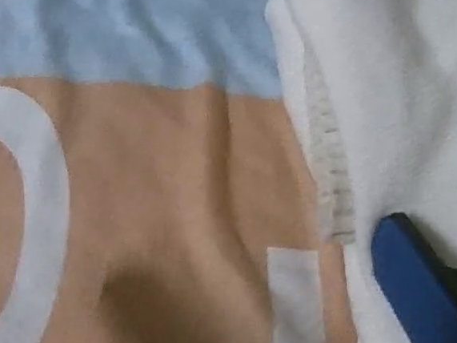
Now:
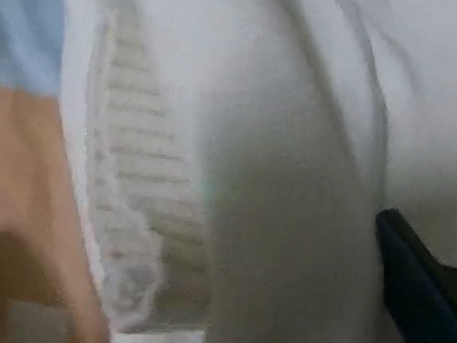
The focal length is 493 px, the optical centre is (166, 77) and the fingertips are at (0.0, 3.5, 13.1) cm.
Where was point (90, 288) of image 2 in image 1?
[332, 232]
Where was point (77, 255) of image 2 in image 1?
[317, 208]
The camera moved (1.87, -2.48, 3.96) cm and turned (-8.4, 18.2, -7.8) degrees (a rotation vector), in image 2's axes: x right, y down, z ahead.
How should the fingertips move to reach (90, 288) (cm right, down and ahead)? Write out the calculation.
Same point in image 1: (332, 232)
Lens distortion: large, but it mostly cancels out here
Corrected for the turn = (332, 232) rotated by (8.4, -18.2, 7.8) degrees = (151, 159)
Disparity in y = 159 - 288 = -129 px
Pixels from centre = 159 - 77 = 82 px
Depth = (focal length * move down - pixels from centre * move ahead) / disparity = (493 * (-2.48) - 82 * 3.96) / (-129) = (-1222.64 - 324.72) / (-129) = -1547.36 / (-129) = 12.0 cm
Right of the camera ≈ -2.0 cm
Down from the camera ≈ 5.5 cm
From the fingertips = (right, down, depth) - fingertips = (-2.0, 5.5, 12.0) - (0.0, 3.5, 13.1) = (-2.0, 2.0, -1.1) cm
If I closed now, would that point be between the fingertips? maybe
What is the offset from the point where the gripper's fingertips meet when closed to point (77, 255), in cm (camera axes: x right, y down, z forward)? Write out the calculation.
Same point in image 1: (317, 208)
Lens distortion: large, but it mostly cancels out here
Corrected for the turn = (317, 208) rotated by (8.4, -18.2, 7.8) degrees = (141, 137)
Disparity in y = 137 - 255 = -118 px
Pixels from centre = 137 - 77 = 60 px
Depth = (focal length * move down - pixels from centre * move ahead) / disparity = (493 * (-2.48) - 60 * 3.96) / (-118) = (-1222.64 - 237.6) / (-118) = -1460.24 / (-118) = 12.4 cm
Right of the camera ≈ -2.4 cm
Down from the camera ≈ 4.7 cm
From the fingertips = (right, down, depth) - fingertips = (-2.4, 4.7, 12.4) - (0.0, 3.5, 13.1) = (-2.4, 1.2, -0.7) cm
If I closed now, would that point be between the fingertips? maybe
